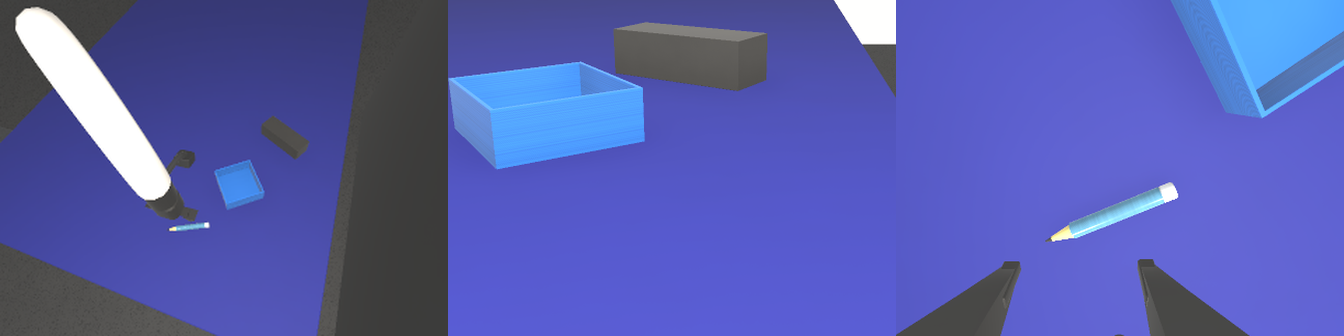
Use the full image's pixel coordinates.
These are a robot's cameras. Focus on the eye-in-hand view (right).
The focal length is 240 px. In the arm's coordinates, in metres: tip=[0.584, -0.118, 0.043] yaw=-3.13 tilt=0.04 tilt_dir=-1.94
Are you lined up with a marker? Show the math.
Marker: pixel (1117, 212)
Going straight down, the gripper lands at: (1083, 210)
Gap right in the picture ≈ 0.027 m
Gap up in the picture ≈ 0.005 m
Picture right, in the arm's axes = (cos(yaw), sin(yaw)) = (cos(-3.13), sin(-3.13)) = (-1.000, -0.012)
Picture up, in the arm's axes = (-sin(yaw), cos(yaw)) = (0.012, -1.000)
Move = gap right × picture right + gap up × picture up = 0.027 × (-1.000, -0.012) + 0.005 × (0.012, -1.000) = (-0.027, -0.005) m
Goal = tip + move = (0.584, -0.118) + (-0.027, -0.005) = (0.557, -0.123) m
Distance to move = √((-0.027)² + (-0.005)²) = 0.027 m
Lined up (within 0.02 m)? 0.027 ≥ 0.02, so no
